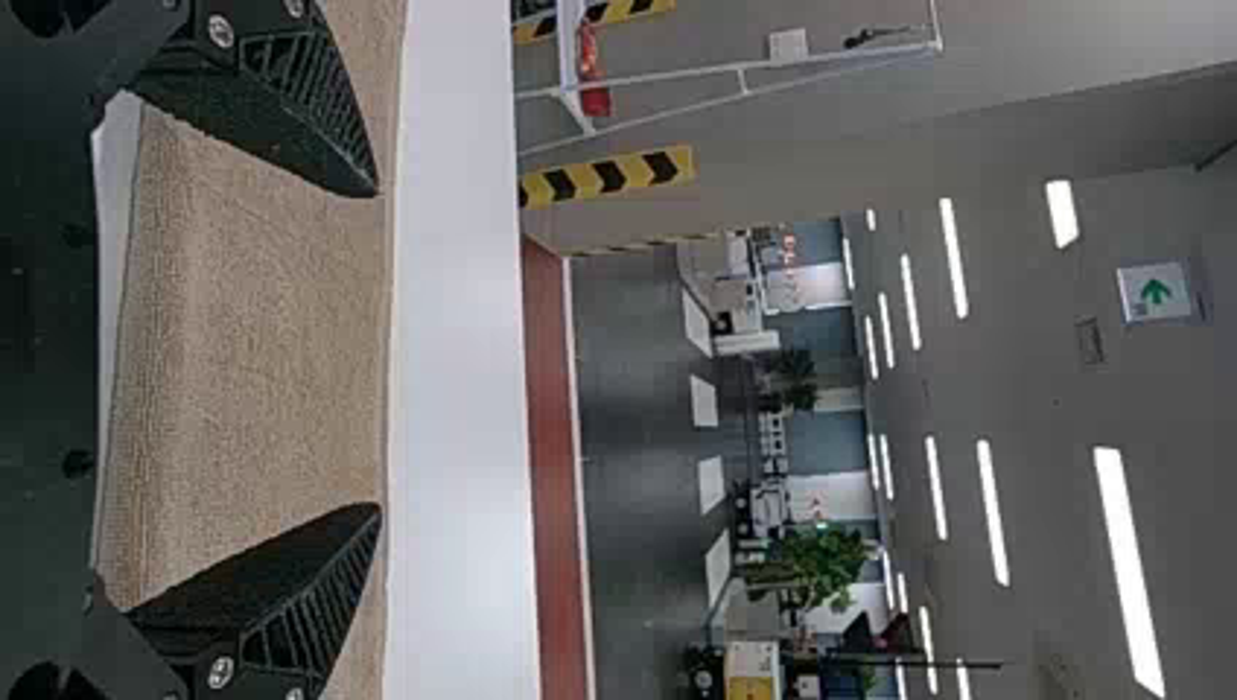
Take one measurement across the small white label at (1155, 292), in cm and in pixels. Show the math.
True span ≈ 21.6 cm
Opposite edges: (1152, 267), (1159, 319)
Apparent span = √((1159 − 1152)² + (319 − 267)²) = 52 px
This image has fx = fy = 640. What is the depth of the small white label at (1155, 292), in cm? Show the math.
Distance from the camera = focal length × true span ÷ apparent span = 640 × 21.6 ÷ 52 = 265.8 cm
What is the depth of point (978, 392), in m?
5.845
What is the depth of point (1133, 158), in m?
2.384
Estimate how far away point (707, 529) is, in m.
6.793
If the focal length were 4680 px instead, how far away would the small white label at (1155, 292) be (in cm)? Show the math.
Distance from the camera = focal length × true span ÷ apparent span = 4680 × 21.6 ÷ 52 = 1944.0 cm
